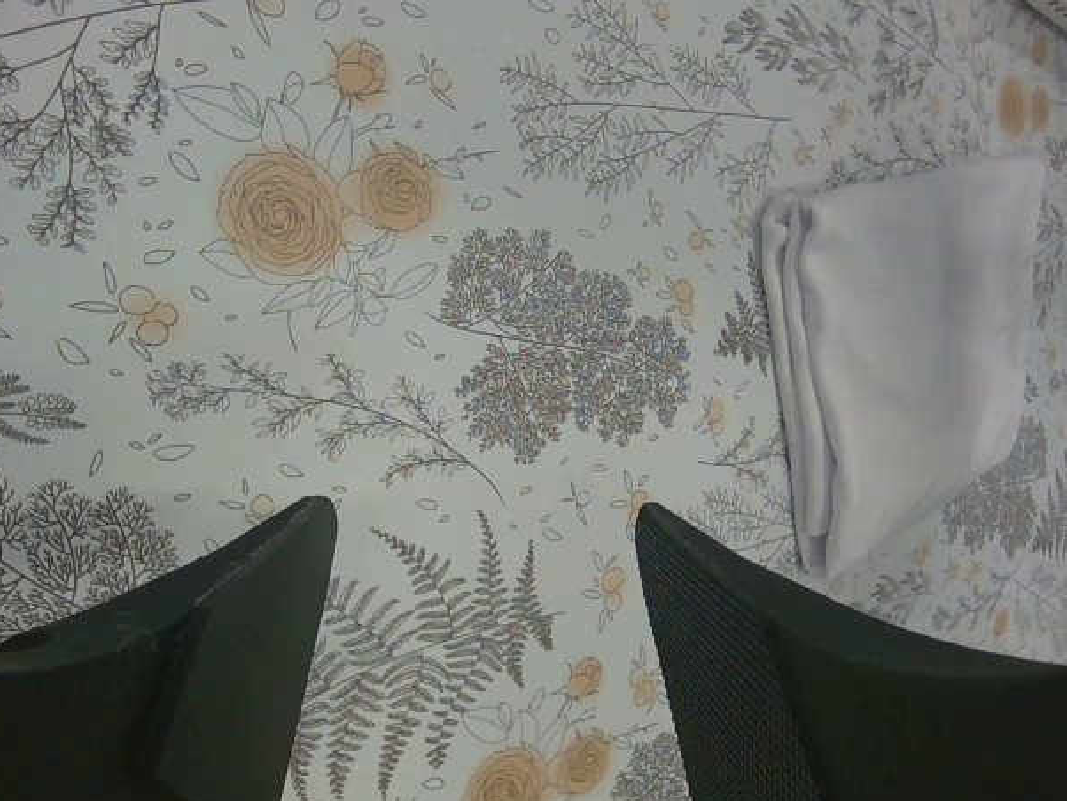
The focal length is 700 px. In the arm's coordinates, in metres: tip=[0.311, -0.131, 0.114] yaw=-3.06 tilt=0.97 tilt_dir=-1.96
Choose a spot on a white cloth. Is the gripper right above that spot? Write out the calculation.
White cloth: at (895, 279)
Going straight down, the gripper lands at: (322, 472)
Error right in the picture ≈ 0.306 m
Error up in the picture ≈ 0.089 m
Picture right, in the arm's axes = (cos(yaw), sin(yaw)) = (cos(-3.06), sin(-3.06)) = (-0.997, -0.082)
Picture up, in the arm's axes = (-sin(yaw), cos(yaw)) = (0.082, -0.997)
Move = error right × picture right + error up × picture up = 0.306 × (-0.997, -0.082) + 0.089 × (0.082, -0.997) = (-0.298, -0.114) m
New position = tip + move = (0.311, -0.131) + (-0.298, -0.114) = (0.013, -0.245) m
Distance to move = √((-0.298)² + (-0.114)²) = 0.319 m
Lined up (within 0.02 m)? 0.319 ≥ 0.02, so no
